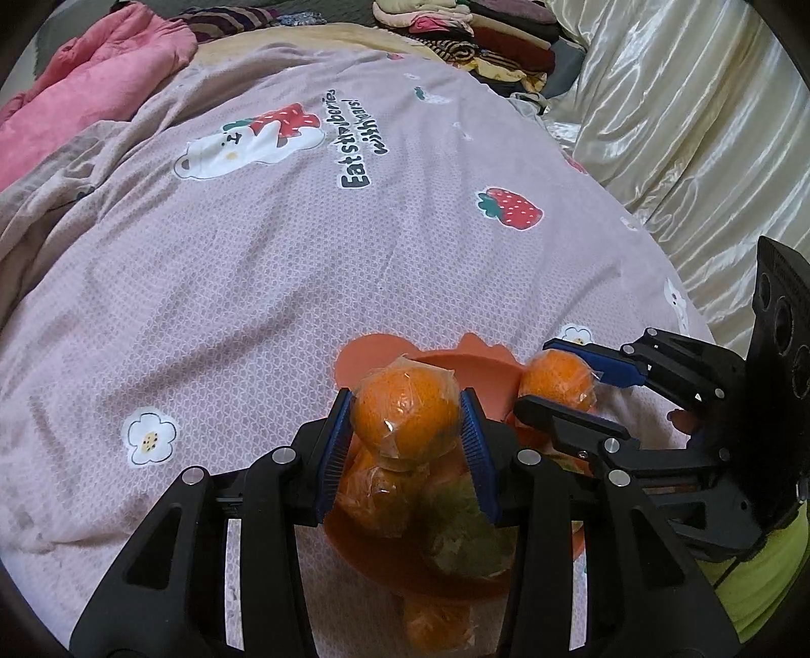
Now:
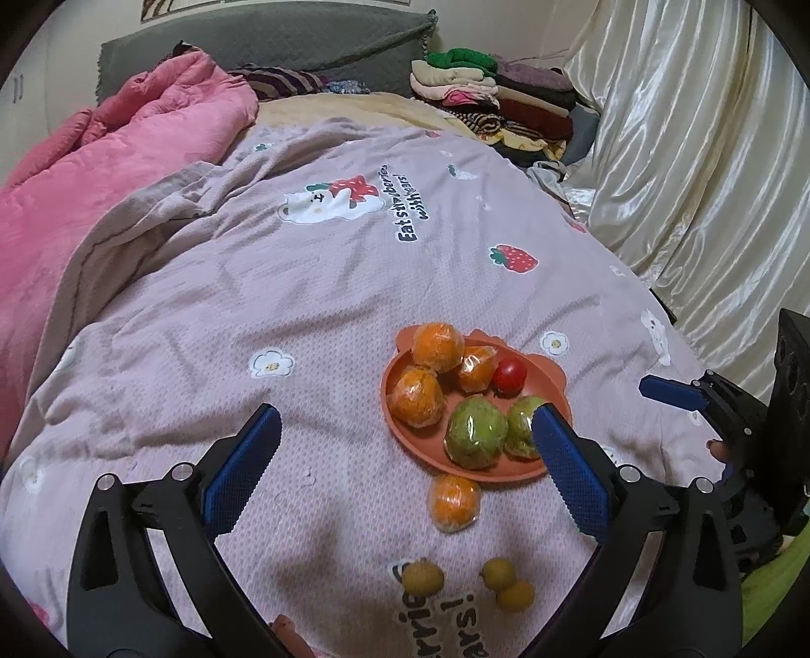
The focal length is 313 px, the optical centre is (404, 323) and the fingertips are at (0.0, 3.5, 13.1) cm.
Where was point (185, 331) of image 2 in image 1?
[51, 390]
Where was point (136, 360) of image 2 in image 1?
[19, 436]
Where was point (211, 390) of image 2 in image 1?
[87, 488]
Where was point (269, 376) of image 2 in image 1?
[145, 463]
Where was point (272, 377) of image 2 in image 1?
[147, 467]
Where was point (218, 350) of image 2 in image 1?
[83, 420]
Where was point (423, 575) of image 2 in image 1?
out of view
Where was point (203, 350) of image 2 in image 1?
[69, 421]
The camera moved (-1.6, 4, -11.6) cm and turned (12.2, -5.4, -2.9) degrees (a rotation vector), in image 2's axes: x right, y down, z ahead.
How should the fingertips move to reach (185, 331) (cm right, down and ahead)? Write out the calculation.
In image 1: (51, 390)
Lens distortion: too large to triangulate
Depth by eye ~ 21.0 cm
Right of the camera ~ -17.9 cm
Down from the camera ~ 0.6 cm
From the fingertips = (right, down, depth) - fingertips = (-17.9, 0.6, 21.0) - (0.0, 3.5, 13.1) = (-17.9, -2.9, 7.9) cm
Is that point where the fingertips would close? no
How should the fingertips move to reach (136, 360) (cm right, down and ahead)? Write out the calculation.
In image 1: (19, 436)
Lens distortion: too large to triangulate
Depth by eye ~ 18.1 cm
Right of the camera ~ -21.5 cm
Down from the camera ~ 2.9 cm
From the fingertips = (right, down, depth) - fingertips = (-21.5, 2.9, 18.1) - (0.0, 3.5, 13.1) = (-21.5, -0.6, 5.0) cm
Is that point where the fingertips would close? no
